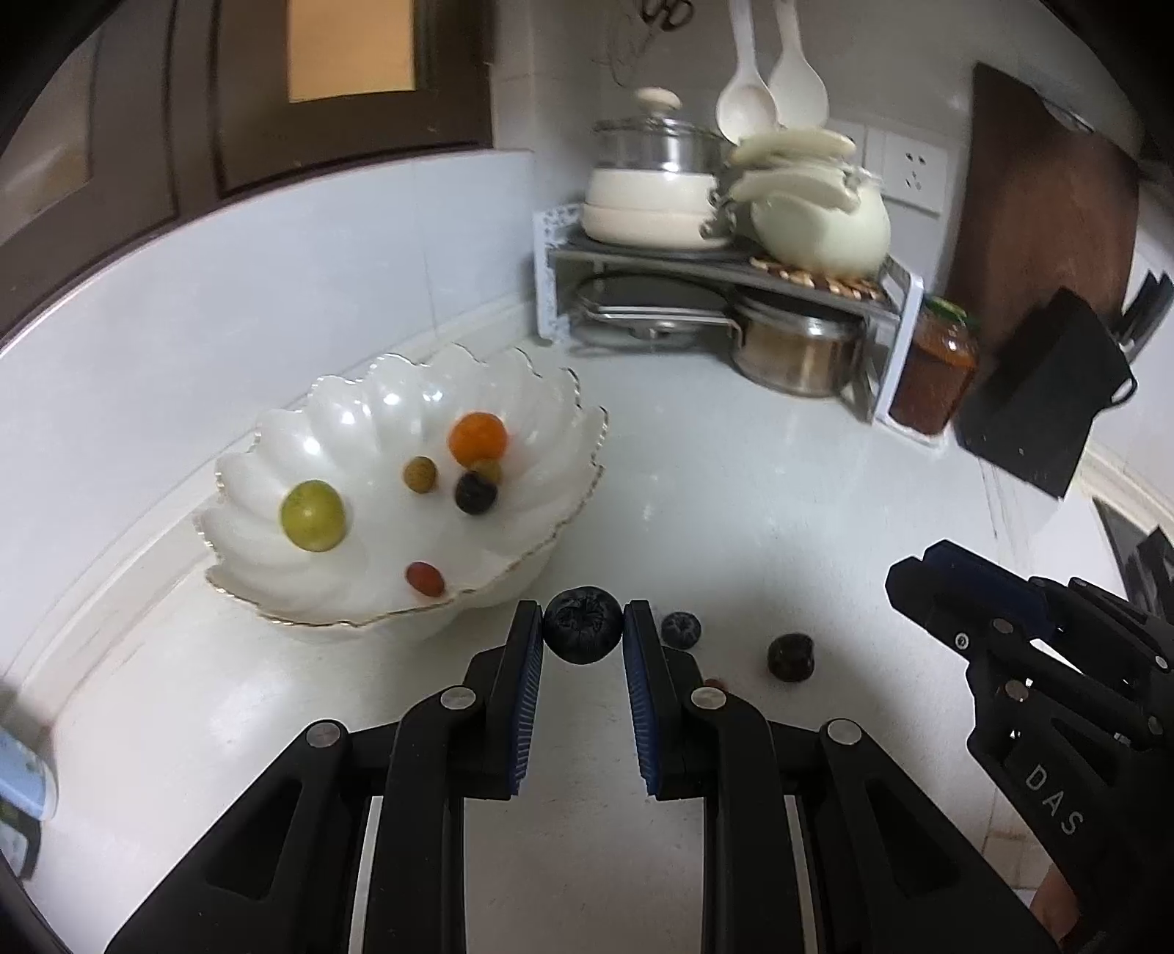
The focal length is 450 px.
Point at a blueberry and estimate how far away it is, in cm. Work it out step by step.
Location: (582, 624)
Edges: (571, 588), (595, 662)
Span in pixels = √((595 - 571)² + (662 - 588)²) = 78 px
True span ≈ 2.1 cm
Depth = focal length × true span / span in pixels = 450 × 2.1 / 78 = 12.1 cm
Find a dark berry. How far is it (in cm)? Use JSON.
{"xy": [475, 492], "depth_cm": 29.4}
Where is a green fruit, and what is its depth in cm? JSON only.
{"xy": [312, 515], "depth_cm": 25.6}
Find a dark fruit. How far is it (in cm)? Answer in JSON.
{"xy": [791, 658], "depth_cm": 20.6}
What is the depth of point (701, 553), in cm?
28.8
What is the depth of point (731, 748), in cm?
6.3
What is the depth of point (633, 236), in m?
0.400
